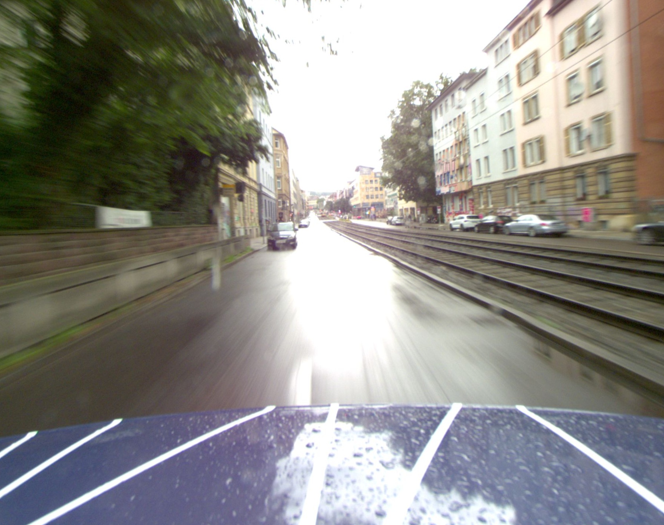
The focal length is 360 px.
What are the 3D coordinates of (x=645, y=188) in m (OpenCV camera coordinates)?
(17.51, -4.16, 19.70)

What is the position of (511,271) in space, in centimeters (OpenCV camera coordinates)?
(435, 18, 879)

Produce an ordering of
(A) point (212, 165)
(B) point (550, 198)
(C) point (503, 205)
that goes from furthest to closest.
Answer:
1. (C) point (503, 205)
2. (B) point (550, 198)
3. (A) point (212, 165)

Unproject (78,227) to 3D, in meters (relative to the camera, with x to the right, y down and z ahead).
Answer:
(-6.38, -0.92, 9.13)

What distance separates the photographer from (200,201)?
17902 millimetres

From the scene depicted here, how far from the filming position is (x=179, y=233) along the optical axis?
14.2 m

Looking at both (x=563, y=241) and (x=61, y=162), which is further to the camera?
(x=563, y=241)

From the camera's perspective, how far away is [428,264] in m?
10.2

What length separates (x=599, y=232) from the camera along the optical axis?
19576mm

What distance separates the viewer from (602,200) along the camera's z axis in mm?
21678

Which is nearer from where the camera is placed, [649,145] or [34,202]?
[34,202]

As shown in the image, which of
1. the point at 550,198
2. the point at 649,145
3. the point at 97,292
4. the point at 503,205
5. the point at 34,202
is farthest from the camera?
the point at 503,205

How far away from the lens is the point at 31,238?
687 centimetres

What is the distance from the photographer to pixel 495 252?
12139 millimetres

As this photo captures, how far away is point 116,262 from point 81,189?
8.32 ft

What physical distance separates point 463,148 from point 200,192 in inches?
1399

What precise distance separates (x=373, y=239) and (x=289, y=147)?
6334 centimetres

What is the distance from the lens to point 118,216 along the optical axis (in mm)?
10707

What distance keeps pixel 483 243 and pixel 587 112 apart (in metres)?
14.8

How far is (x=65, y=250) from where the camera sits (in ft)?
25.8

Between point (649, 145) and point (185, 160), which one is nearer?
point (185, 160)

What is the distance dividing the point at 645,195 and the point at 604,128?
181 inches

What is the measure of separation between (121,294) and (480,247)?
11.8 metres
